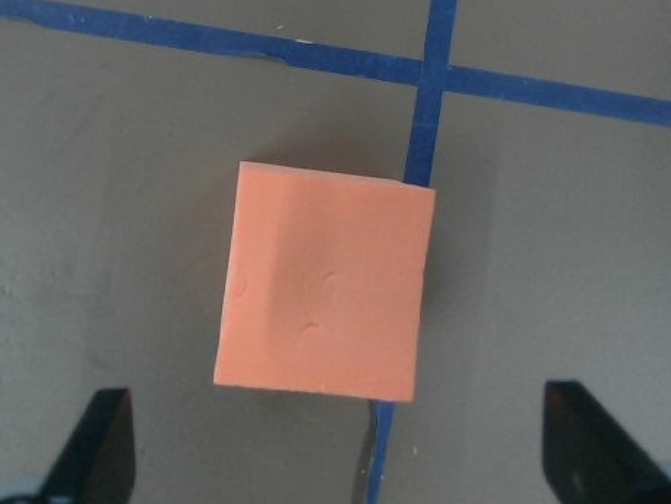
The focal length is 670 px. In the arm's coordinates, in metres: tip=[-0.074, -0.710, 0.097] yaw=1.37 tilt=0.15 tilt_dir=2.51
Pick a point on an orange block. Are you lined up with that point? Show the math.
Orange block: at (327, 257)
Spot straight below the gripper: (319, 363)
Error right in the picture: about 0.003 m
Error up in the picture: about 0.030 m
Picture right, in the arm's axes = (cos(yaw), sin(yaw)) = (cos(1.37), sin(1.37)) = (0.199, 0.980)
Picture up, in the arm's axes = (-sin(yaw), cos(yaw)) = (-0.980, 0.199)
Move = error right * picture right + error up * picture up = 0.003 * (0.199, 0.980) + 0.030 * (-0.980, 0.199) = (-0.029, 0.009) m
New position = tip + move = (-0.074, -0.710) + (-0.029, 0.009) = (-0.103, -0.701) m
Length of the move = sqrt((-0.029)^2 + 0.009^2) = 0.030 m
Lined up (within 0.02 m)? 0.030 >= 0.02, so no
